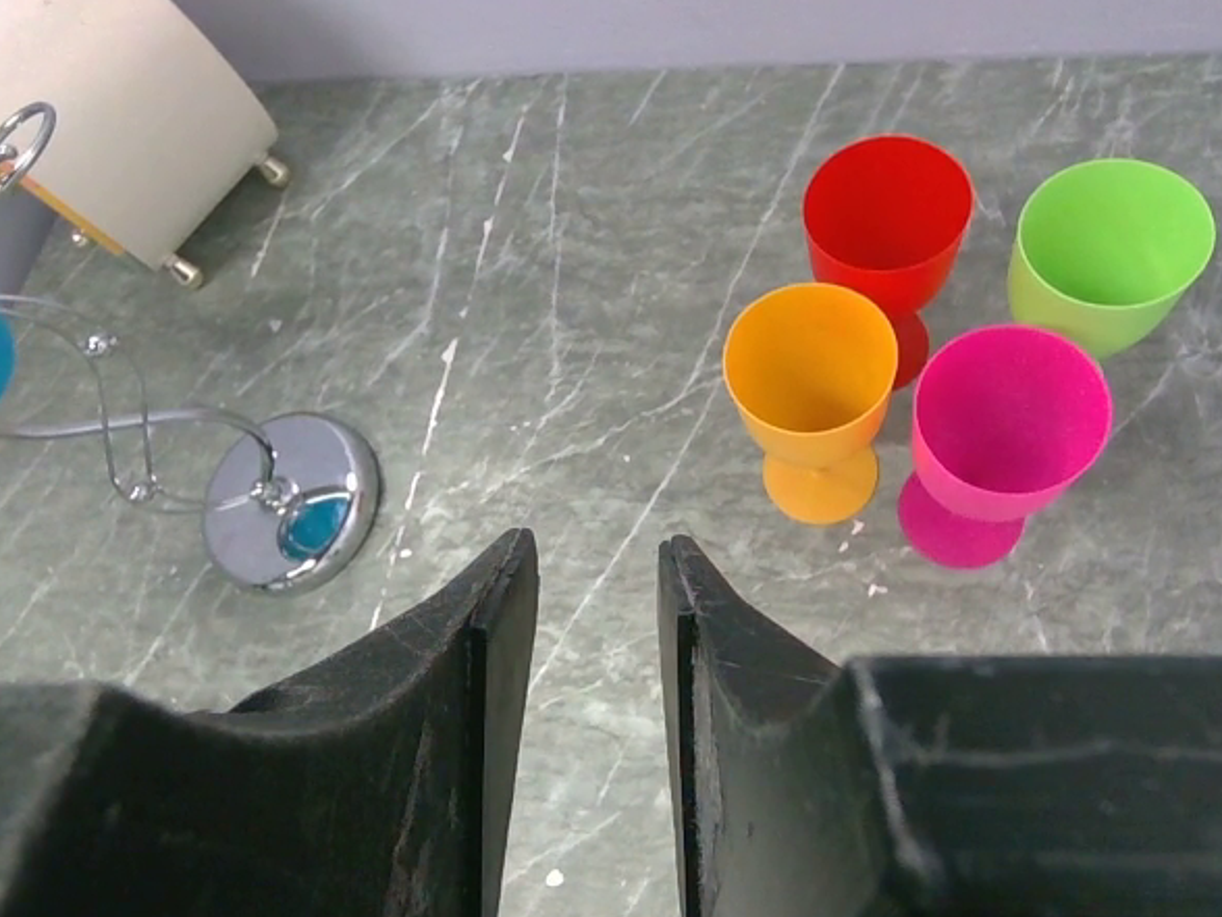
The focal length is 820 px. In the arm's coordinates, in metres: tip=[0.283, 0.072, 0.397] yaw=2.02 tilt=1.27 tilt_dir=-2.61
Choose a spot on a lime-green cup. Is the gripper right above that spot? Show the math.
Lime-green cup: pixel (1119, 233)
Spot straight below the gripper: (787, 703)
Error right in the picture ≈ 0.198 m
Error up in the picture ≈ 0.221 m
Picture right, in the arm's axes = (cos(yaw), sin(yaw)) = (cos(2.02), sin(2.02)) = (-0.434, 0.901)
Picture up, in the arm's axes = (-sin(yaw), cos(yaw)) = (-0.901, -0.434)
Move = error right · picture right + error up · picture up = 0.198 · (-0.434, 0.901) + 0.221 · (-0.901, -0.434) = (-0.285, 0.082) m
Goal = tip + move = (0.283, 0.072) + (-0.285, 0.082) = (-0.002, 0.154) m
Distance to move = √((-0.285)² + 0.082²) = 0.297 m
Lined up (within 0.02 m)? 0.297 ≥ 0.02, so no
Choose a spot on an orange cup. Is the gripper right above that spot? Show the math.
Orange cup: pixel (809, 350)
Spot straight below the gripper: (787, 703)
Error right in the picture ≈ 0.035 m
Error up in the picture ≈ 0.175 m
Picture right, in the arm's axes = (cos(yaw), sin(yaw)) = (cos(2.02), sin(2.02)) = (-0.434, 0.901)
Picture up, in the arm's axes = (-sin(yaw), cos(yaw)) = (-0.901, -0.434)
Move = error right · picture right + error up · picture up = 0.035 · (-0.434, 0.901) + 0.175 · (-0.901, -0.434) = (-0.173, -0.044) m
Goal = tip + move = (0.283, 0.072) + (-0.173, -0.044) = (0.110, 0.028) m
Distance to move = √((-0.173)² + (-0.044)²) = 0.179 m
Lined up (within 0.02 m)? 0.179 ≥ 0.02, so no
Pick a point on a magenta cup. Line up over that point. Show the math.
Magenta cup: pixel (1013, 402)
Spot straight below the gripper: (787, 703)
Error right in the picture ≈ 0.133 m
Error up in the picture ≈ 0.136 m
Picture right, in the arm's axes = (cos(yaw), sin(yaw)) = (cos(2.02), sin(2.02)) = (-0.434, 0.901)
Picture up, in the arm's axes = (-sin(yaw), cos(yaw)) = (-0.901, -0.434)
Move = error right · picture right + error up · picture up = 0.133 · (-0.434, 0.901) + 0.136 · (-0.901, -0.434) = (-0.180, 0.061) m
Goal = tip + move = (0.283, 0.072) + (-0.180, 0.061) = (0.103, 0.133) m
Distance to move = √((-0.180)² + 0.061²) = 0.190 m
Lined up before the move (within 0.02 m)? 0.190 ≥ 0.02, so no
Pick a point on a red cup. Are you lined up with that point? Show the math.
Red cup: pixel (888, 204)
Spot straight below the gripper: (787, 703)
Error right in the picture ≈ 0.086 m
Error up in the picture ≈ 0.258 m
Picture right, in the arm's axes = (cos(yaw), sin(yaw)) = (cos(2.02), sin(2.02)) = (-0.434, 0.901)
Picture up, in the arm's axes = (-sin(yaw), cos(yaw)) = (-0.901, -0.434)
Move = error right · picture right + error up · picture up = 0.086 · (-0.434, 0.901) + 0.258 · (-0.901, -0.434) = (-0.270, -0.034) m
Goal = tip + move = (0.283, 0.072) + (-0.270, -0.034) = (0.013, 0.038) m
Distance to move = √((-0.270)² + (-0.034)²) = 0.272 m
Lined up (within 0.02 m)? 0.272 ≥ 0.02, so no
